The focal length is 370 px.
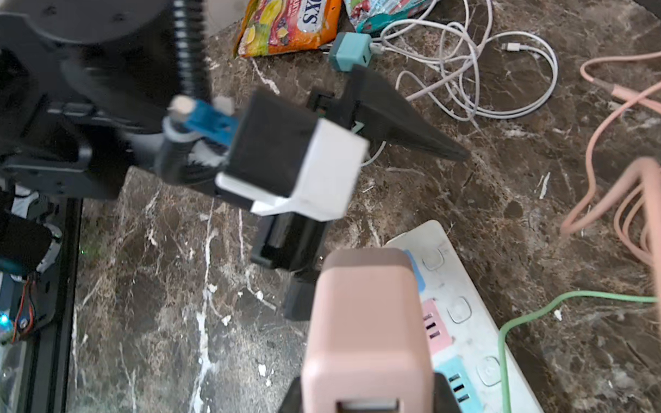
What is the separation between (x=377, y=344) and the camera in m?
0.074

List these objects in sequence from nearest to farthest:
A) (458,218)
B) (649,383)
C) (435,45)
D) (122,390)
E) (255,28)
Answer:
(649,383)
(458,218)
(122,390)
(435,45)
(255,28)

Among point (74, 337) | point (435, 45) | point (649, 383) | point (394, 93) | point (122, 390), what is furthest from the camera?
point (74, 337)

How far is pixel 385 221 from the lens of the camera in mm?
351

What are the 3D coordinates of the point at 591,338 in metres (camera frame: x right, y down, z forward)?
(0.190, 0.090, 0.250)

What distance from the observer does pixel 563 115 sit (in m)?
0.322

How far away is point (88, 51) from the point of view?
158 millimetres

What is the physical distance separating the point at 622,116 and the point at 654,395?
214mm

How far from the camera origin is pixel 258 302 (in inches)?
14.63

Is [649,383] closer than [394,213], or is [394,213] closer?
[649,383]

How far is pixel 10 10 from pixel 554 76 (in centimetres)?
39.8

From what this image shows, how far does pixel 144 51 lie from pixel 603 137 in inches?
13.84

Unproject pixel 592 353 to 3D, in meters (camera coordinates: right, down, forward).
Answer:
(0.188, 0.098, 0.246)

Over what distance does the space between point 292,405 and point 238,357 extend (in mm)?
296

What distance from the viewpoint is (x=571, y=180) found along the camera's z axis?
29.7 centimetres

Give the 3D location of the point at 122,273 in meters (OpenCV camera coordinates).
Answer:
(-0.239, 0.072, 0.460)

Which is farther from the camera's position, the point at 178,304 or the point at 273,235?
the point at 178,304

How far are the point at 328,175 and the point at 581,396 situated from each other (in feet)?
0.806

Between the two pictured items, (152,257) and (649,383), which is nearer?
(649,383)

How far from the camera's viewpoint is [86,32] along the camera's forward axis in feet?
0.517

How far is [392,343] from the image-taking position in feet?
0.241

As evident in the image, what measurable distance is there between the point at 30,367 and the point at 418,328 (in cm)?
52.7

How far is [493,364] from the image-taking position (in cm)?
24.2
